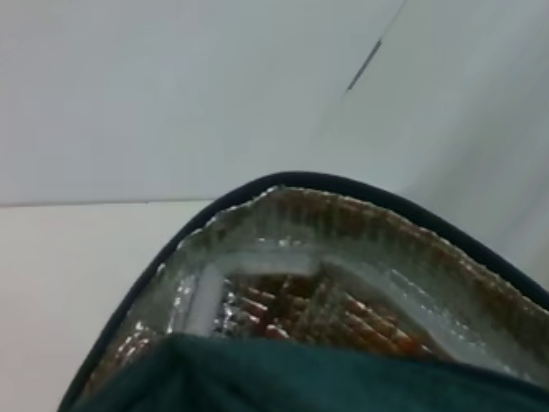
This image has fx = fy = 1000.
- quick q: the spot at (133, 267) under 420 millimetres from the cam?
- no
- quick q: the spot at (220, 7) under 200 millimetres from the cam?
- no
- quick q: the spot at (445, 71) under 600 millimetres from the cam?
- no
